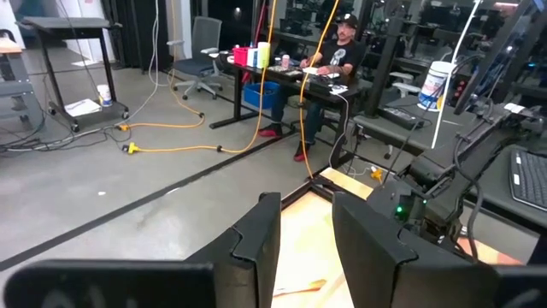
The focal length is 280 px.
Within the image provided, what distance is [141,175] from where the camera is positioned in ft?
7.565

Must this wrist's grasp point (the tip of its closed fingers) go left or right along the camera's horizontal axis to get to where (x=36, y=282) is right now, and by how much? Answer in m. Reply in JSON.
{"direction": "left", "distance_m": 0.041}

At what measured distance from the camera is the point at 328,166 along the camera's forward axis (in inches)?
108.02

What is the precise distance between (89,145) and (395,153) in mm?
3176

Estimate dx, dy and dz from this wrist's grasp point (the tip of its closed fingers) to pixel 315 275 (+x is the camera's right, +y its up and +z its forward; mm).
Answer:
(83, -259, 534)

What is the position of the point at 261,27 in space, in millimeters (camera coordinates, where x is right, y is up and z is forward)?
(-211, 1820, 3886)

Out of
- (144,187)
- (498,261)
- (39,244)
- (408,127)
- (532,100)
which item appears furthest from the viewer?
(532,100)

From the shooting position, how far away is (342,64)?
2701 millimetres

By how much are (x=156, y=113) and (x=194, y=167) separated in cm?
132.5

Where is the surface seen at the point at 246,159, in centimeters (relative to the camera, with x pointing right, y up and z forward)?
(-28.8, -2.6, 271.3)

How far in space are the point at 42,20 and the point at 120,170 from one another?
1.564 meters

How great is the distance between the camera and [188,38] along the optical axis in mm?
4691

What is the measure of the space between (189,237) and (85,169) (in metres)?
1.215

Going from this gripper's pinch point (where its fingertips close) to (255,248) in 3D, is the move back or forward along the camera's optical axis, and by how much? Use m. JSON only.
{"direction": "back", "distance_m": 0.047}

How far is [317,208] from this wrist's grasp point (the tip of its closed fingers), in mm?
770

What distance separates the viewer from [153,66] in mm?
4573

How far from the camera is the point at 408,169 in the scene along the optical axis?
0.564m

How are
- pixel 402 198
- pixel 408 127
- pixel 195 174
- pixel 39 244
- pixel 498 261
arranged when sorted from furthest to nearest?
pixel 195 174
pixel 39 244
pixel 408 127
pixel 498 261
pixel 402 198

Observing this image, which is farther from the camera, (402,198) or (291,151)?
(291,151)

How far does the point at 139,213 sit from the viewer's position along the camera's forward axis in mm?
1936

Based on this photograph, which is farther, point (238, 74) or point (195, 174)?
point (238, 74)

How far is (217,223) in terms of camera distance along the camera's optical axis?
193.1 cm

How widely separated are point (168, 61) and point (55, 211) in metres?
3.439

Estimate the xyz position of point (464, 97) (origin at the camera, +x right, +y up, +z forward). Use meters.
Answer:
(0.638, 0.202, 0.926)

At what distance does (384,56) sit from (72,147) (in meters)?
2.790

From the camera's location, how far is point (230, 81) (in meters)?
4.595
